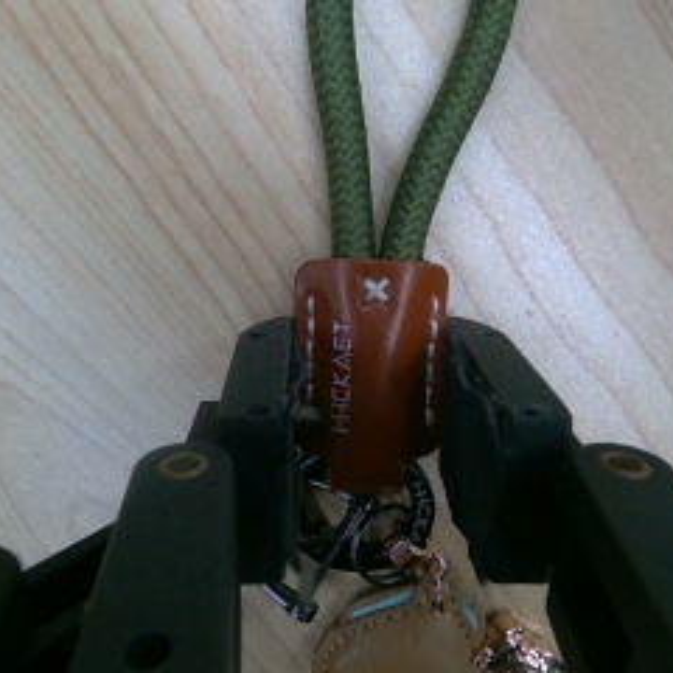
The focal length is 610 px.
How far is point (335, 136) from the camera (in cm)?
9.7
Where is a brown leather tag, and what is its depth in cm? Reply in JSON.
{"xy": [371, 301], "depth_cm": 8.2}
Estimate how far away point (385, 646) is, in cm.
11.4
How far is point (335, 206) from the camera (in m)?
0.09
